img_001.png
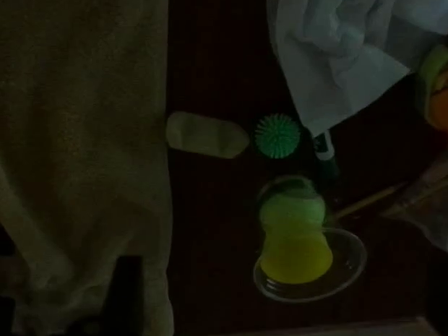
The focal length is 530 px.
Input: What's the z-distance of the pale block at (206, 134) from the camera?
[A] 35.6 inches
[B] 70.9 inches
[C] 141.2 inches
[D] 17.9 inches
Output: D
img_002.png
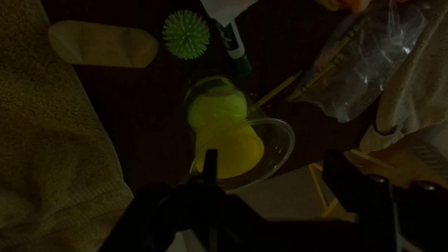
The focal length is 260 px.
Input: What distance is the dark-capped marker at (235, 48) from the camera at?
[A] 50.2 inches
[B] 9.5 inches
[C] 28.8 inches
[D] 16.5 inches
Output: B
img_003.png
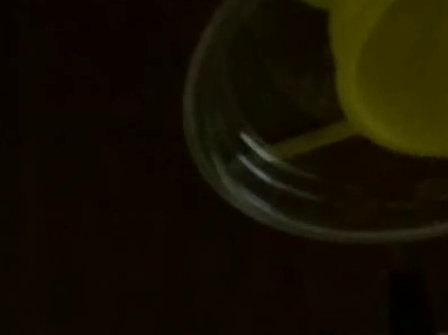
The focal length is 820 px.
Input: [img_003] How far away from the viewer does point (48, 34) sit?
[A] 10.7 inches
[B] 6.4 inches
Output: A
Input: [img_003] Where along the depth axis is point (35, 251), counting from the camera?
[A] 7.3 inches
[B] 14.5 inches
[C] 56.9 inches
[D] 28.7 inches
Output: B
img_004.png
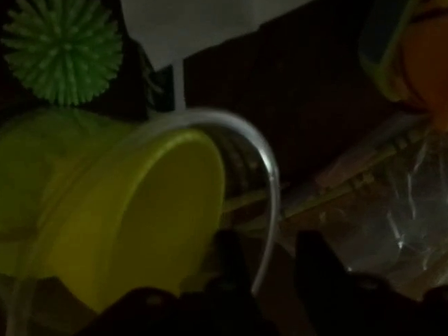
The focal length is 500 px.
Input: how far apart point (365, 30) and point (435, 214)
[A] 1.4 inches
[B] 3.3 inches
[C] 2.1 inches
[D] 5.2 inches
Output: D
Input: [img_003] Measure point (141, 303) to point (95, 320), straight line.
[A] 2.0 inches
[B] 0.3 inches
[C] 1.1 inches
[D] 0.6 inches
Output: C
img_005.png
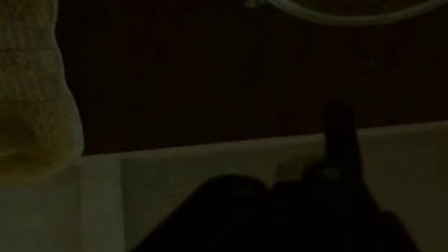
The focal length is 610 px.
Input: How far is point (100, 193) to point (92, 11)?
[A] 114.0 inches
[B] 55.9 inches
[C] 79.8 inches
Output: B
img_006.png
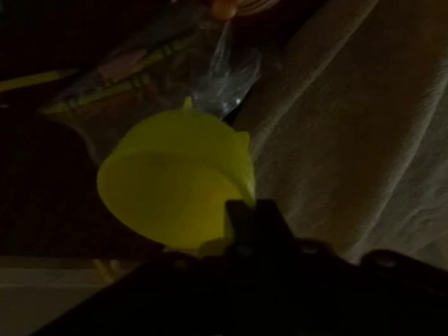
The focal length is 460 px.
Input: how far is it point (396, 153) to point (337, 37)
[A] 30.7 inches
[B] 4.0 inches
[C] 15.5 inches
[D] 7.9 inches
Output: D
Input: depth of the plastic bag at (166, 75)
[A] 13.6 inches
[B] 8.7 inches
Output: A
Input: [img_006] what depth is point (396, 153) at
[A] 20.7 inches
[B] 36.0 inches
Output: A
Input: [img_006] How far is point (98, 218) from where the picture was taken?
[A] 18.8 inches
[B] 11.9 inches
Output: A
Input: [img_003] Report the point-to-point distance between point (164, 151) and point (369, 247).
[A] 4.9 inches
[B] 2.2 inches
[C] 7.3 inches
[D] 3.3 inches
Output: A
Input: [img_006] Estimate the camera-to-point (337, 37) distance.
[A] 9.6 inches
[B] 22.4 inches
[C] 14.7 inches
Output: C
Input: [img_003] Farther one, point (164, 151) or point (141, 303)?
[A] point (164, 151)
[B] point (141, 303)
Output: B
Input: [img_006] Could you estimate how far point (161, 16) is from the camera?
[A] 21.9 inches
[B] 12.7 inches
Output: B
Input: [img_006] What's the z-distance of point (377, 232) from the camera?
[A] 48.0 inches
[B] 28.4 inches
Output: B
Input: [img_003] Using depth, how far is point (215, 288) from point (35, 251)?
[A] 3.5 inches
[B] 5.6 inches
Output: A
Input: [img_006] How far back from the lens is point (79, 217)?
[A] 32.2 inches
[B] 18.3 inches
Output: B
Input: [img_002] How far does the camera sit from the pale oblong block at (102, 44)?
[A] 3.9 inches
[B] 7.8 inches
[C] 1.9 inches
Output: B
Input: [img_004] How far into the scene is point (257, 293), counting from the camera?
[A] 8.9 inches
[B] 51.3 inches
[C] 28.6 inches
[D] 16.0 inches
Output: D
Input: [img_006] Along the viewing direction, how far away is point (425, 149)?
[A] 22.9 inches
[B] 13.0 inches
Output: A
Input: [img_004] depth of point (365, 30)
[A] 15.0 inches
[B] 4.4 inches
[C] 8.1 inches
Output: C
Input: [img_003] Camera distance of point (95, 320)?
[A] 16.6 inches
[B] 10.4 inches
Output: A
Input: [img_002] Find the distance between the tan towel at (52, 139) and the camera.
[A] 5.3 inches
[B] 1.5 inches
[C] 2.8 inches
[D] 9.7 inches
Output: D
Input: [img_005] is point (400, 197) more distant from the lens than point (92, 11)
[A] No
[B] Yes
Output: B
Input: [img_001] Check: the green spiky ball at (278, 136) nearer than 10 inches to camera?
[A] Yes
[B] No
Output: B
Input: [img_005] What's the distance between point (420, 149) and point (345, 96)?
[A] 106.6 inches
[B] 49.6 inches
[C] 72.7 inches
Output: B
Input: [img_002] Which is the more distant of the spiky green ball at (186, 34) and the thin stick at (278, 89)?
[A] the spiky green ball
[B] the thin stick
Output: B
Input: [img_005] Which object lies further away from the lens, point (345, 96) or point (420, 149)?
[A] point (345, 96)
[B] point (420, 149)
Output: B
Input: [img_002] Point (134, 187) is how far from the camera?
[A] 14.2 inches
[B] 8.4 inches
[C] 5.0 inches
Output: A
